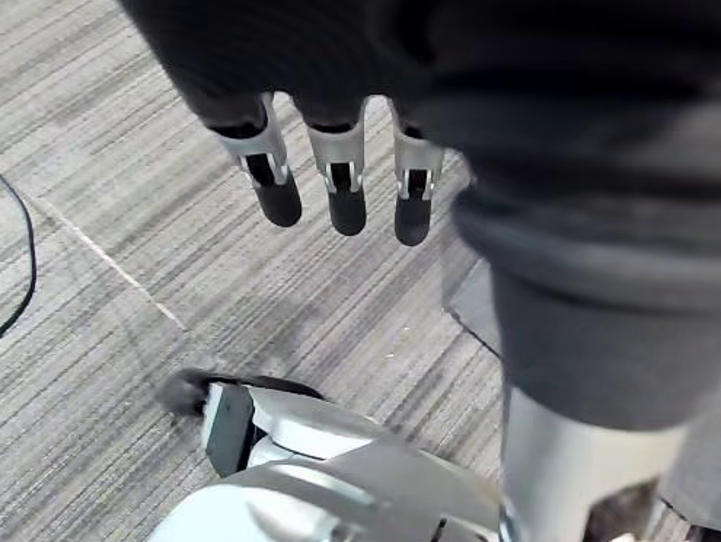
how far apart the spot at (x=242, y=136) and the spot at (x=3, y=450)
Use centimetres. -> 58.2cm
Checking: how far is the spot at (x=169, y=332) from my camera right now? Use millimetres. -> 587mm
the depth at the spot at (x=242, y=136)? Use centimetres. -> 14.1cm
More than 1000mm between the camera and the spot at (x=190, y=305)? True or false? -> False
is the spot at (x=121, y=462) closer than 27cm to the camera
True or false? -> False
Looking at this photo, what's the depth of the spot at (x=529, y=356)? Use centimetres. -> 5.9cm
